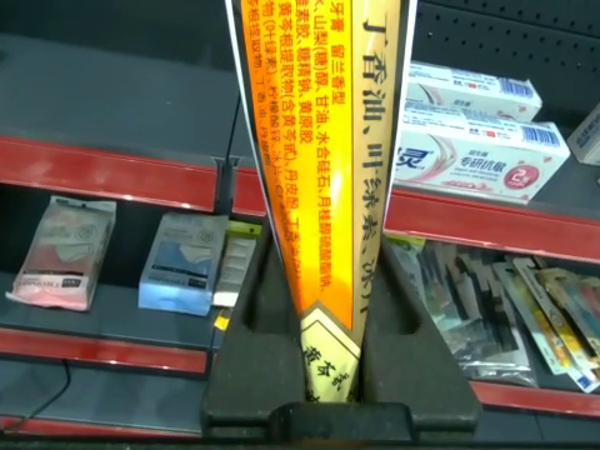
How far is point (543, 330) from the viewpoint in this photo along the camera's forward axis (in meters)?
0.79

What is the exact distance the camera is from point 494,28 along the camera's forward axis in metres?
0.57

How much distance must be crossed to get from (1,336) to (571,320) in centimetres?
101.7

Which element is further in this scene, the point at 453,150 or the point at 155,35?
the point at 155,35

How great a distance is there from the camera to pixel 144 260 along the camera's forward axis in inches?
29.31

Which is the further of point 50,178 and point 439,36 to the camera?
point 439,36

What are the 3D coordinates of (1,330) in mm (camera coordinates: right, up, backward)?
(-475, -168, -630)

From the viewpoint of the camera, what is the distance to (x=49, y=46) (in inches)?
16.22

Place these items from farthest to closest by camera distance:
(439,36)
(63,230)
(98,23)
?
(63,230)
(439,36)
(98,23)

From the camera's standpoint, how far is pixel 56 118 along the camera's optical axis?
1.127 feet

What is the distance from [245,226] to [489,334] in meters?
0.48

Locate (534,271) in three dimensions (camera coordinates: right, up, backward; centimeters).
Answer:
(47.8, -9.7, -86.8)

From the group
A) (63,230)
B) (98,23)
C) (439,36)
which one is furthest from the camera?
(63,230)

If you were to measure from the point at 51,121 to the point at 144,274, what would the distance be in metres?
0.39

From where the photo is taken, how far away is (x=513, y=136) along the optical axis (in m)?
0.34

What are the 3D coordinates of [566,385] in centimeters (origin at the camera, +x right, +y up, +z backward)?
(47.0, -28.5, -75.0)

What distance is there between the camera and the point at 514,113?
0.40 meters

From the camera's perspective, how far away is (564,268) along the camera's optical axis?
90.0 centimetres

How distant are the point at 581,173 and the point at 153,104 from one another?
438 mm

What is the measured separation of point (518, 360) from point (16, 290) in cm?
85.3

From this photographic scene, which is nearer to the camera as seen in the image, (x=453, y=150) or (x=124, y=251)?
(x=453, y=150)

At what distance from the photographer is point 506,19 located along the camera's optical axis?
0.56 meters

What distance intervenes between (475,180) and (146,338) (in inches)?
21.73
